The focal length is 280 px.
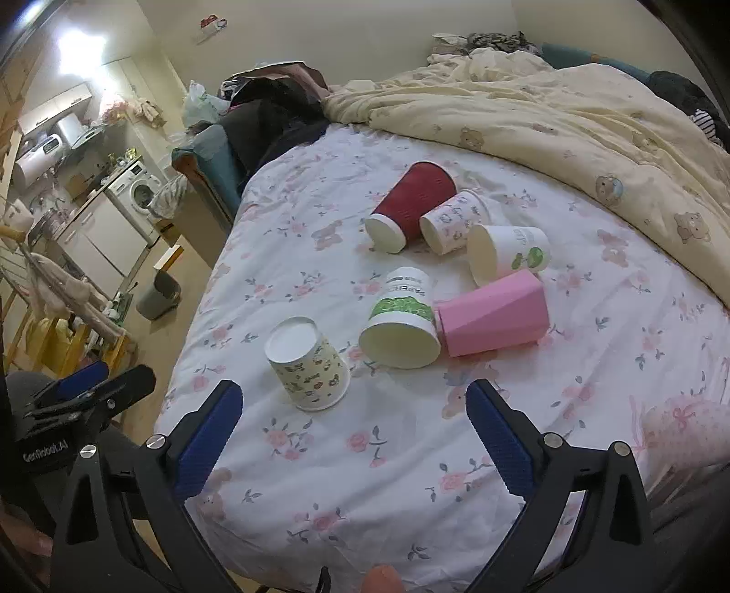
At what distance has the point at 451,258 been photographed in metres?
0.330

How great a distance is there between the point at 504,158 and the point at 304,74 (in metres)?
1.073

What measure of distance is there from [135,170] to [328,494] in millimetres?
3204

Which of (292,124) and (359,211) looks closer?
(359,211)

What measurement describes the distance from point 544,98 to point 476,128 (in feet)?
1.247

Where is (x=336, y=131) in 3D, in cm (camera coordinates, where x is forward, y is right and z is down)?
(78.6, -5.6, -55.8)

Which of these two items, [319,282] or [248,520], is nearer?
[248,520]

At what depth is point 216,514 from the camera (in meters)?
0.192

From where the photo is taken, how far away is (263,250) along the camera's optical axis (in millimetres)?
447

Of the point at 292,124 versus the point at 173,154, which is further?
the point at 292,124

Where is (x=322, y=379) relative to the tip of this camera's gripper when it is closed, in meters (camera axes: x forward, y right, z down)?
(0.112, -0.029, 0.029)

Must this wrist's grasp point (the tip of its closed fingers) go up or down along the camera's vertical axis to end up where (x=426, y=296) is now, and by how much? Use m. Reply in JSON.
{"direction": "up", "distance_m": 0.044}

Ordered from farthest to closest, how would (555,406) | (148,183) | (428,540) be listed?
(148,183) → (555,406) → (428,540)

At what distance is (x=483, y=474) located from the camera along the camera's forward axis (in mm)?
166

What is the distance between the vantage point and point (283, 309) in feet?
1.183

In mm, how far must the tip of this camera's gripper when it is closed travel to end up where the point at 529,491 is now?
91

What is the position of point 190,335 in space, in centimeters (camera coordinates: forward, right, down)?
(35.8, -23.7, 4.5)

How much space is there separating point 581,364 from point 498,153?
1.322ft

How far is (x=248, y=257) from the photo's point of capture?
1.451ft

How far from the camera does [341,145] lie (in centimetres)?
66.8

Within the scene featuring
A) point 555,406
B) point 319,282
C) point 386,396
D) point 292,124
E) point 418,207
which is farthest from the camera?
point 292,124

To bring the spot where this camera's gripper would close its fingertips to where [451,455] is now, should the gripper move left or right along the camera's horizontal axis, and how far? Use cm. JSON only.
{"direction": "right", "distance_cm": 7.6}

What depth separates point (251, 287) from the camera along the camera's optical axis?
40.6 cm

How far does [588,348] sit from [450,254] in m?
0.202

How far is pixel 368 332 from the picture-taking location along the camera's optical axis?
242mm

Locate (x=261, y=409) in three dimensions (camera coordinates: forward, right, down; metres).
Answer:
(0.271, -0.097, 0.111)

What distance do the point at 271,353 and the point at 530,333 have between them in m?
0.227
